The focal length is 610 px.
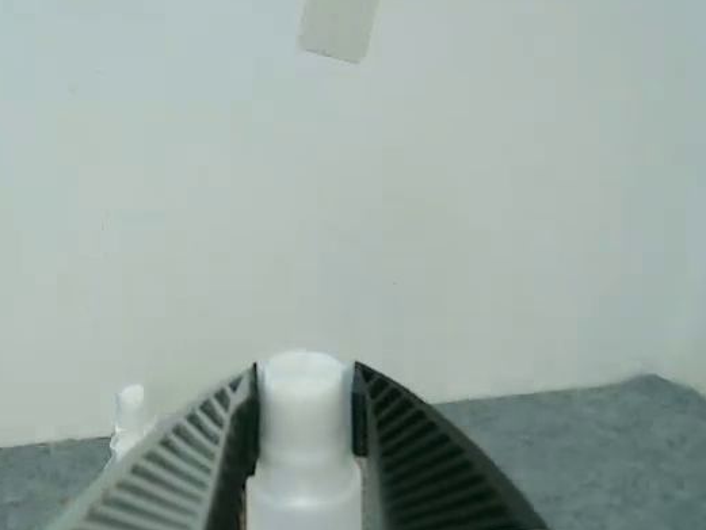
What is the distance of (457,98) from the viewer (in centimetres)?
56.7

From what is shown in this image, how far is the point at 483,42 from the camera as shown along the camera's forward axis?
0.56m

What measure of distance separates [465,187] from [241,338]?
0.26 metres

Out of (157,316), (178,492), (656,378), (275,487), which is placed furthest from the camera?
(656,378)

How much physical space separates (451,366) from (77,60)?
0.48 meters

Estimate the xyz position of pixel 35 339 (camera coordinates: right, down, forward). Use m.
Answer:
(-0.262, 0.062, 0.499)

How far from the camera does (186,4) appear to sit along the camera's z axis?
450 millimetres

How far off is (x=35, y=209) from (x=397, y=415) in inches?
17.16

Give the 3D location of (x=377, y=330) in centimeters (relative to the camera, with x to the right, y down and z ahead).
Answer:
(2.5, 6.8, 63.2)

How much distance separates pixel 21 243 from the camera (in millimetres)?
467

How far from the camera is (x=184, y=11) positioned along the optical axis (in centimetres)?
45.1

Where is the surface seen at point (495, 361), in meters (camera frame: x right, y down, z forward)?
(0.166, 0.112, 0.717)

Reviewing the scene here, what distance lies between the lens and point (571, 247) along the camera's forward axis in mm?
693

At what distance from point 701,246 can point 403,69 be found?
47.9 cm

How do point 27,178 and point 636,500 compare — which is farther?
point 636,500

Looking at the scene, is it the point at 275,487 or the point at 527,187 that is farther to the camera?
the point at 527,187

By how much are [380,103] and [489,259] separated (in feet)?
0.71

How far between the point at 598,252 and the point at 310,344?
1.159 feet

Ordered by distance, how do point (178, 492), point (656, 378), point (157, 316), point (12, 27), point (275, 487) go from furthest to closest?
point (656, 378) > point (157, 316) > point (12, 27) > point (275, 487) > point (178, 492)

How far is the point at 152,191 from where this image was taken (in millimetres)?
492

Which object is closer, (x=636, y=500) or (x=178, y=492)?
(x=178, y=492)

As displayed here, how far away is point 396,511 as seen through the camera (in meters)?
0.09

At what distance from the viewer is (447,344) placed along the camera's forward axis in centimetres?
67.9
